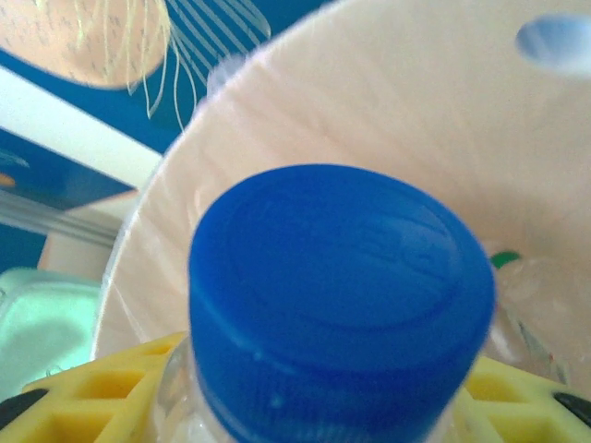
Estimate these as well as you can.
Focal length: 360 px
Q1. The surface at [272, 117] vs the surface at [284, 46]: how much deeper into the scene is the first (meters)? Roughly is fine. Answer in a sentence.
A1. Depth-wise, the surface at [272, 117] exceeds the surface at [284, 46] by 0.03 m.

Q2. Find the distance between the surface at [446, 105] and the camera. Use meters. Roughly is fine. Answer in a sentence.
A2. From the look of it, the surface at [446, 105] is 0.19 m from the camera.

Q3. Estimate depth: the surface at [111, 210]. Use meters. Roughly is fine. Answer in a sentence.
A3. The camera is separated from the surface at [111, 210] by 0.66 m.

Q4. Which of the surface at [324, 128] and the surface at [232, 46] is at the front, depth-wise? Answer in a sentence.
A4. Depth-wise, of the surface at [324, 128] and the surface at [232, 46], the nearer is the surface at [324, 128].

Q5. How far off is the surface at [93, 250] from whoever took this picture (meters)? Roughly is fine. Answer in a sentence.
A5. Looking through the camera, the surface at [93, 250] is about 0.76 m away.

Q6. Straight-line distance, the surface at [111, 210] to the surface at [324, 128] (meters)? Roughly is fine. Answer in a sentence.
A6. The 3D distance between the surface at [111, 210] and the surface at [324, 128] comes to 0.57 m.

